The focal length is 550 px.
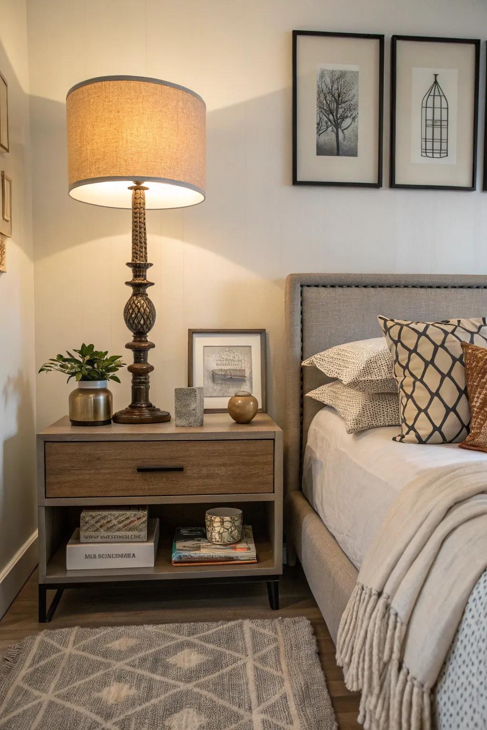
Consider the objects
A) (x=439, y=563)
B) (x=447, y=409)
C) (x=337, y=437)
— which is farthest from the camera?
(x=337, y=437)

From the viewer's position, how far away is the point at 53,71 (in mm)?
2131

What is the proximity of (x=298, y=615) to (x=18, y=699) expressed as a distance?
0.85 meters

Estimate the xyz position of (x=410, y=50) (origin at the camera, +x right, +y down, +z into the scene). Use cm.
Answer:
(69, -131, 227)

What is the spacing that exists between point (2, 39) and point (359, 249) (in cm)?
151

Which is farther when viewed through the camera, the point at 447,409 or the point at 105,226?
the point at 105,226

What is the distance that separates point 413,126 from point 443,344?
1192 mm

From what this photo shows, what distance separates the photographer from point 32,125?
7.00 feet

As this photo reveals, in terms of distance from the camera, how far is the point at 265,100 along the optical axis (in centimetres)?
223

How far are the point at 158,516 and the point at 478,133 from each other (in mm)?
2095

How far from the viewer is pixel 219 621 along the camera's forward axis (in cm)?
170

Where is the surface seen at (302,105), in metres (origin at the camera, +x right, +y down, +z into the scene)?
(0.24, -1.06, 2.24)

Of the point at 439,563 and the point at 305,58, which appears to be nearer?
the point at 439,563

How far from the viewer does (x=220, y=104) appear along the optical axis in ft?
7.25

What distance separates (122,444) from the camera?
5.72 feet

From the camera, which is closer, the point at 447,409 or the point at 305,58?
the point at 447,409

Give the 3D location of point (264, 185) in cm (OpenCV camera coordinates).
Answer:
(9, -74, 225)

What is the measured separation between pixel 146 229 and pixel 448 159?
4.31 feet

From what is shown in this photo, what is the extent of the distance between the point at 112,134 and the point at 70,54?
29.1 inches

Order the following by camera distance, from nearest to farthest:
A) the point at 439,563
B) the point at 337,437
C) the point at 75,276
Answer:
1. the point at 439,563
2. the point at 337,437
3. the point at 75,276

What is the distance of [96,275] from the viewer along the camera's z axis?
2.20 metres

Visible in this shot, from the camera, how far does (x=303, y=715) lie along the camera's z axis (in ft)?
4.17

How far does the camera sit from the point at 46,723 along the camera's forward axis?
1249 mm
